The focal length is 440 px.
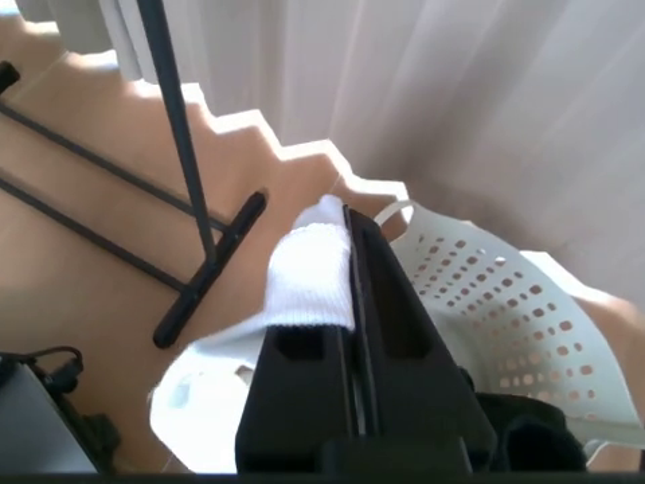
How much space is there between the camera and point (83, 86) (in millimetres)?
1129

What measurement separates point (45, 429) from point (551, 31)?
0.881 m

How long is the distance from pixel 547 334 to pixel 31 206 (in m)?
1.083

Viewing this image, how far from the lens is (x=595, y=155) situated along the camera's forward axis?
0.748 m

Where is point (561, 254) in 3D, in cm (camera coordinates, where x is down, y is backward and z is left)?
(2.9, -99.6, -53.4)

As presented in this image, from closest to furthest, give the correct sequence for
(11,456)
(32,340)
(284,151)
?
1. (11,456)
2. (32,340)
3. (284,151)

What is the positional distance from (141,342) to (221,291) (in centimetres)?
18.9

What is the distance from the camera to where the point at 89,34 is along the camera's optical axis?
3.584ft

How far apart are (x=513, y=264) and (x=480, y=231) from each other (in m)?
0.081

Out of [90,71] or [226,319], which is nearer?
[226,319]

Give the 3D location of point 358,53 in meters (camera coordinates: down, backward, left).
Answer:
(-0.364, -0.847, -0.069)

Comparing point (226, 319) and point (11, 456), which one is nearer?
point (11, 456)

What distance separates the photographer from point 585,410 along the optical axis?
0.660 m

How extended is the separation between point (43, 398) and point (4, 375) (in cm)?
6.6

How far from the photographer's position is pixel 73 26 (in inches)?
41.95

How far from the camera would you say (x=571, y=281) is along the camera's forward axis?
104.8 cm

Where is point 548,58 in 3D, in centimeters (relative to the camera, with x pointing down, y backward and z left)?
(-26.9, -65.1, -33.2)

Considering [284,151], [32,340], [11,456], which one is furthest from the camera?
[284,151]

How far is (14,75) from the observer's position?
3.609 feet

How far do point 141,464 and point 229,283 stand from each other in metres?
0.380

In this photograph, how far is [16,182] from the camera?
0.985 metres

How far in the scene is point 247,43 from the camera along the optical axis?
937mm
